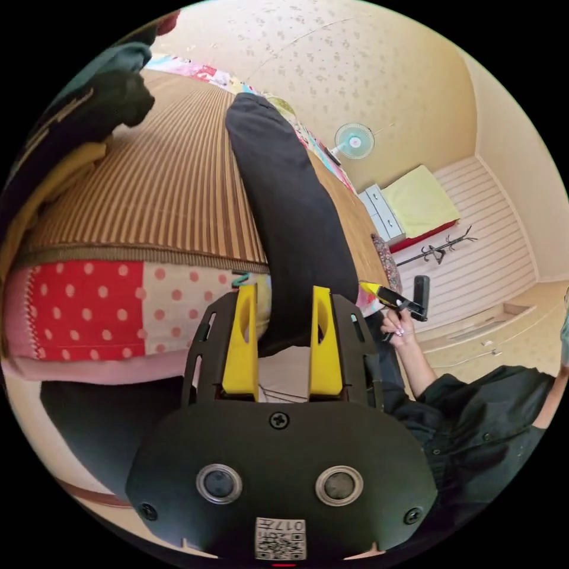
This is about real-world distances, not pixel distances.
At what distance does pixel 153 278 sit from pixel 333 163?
1878 millimetres

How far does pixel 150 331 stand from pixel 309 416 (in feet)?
0.509

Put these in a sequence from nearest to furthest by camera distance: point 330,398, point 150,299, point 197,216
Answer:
point 330,398, point 150,299, point 197,216

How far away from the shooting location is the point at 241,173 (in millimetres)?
248

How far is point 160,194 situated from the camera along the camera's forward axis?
139 millimetres

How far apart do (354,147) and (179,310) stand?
204.8cm

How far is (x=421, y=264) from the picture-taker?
2270mm

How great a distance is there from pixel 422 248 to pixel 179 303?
3.169 metres

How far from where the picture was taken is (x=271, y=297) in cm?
22.0

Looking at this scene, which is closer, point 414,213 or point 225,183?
point 225,183

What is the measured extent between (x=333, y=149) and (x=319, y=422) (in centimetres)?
218.6

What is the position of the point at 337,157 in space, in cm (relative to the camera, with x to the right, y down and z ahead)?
(56.4, -148.6, 147.5)

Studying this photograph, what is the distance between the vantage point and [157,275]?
0.414 feet

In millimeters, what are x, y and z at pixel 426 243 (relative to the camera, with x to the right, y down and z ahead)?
(2326, -786, 2143)

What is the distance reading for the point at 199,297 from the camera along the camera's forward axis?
6.25 inches

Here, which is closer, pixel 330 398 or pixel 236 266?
pixel 330 398

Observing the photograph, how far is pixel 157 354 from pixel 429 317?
11.010 ft

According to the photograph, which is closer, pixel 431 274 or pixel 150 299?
pixel 150 299

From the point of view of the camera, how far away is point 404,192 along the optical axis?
6.706 ft

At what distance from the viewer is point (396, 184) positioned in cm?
210.4

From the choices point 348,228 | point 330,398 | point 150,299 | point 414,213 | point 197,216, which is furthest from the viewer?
point 414,213

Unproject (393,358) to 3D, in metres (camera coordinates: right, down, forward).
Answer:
(0.395, 0.253, 0.518)

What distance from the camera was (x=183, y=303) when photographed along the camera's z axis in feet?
0.478
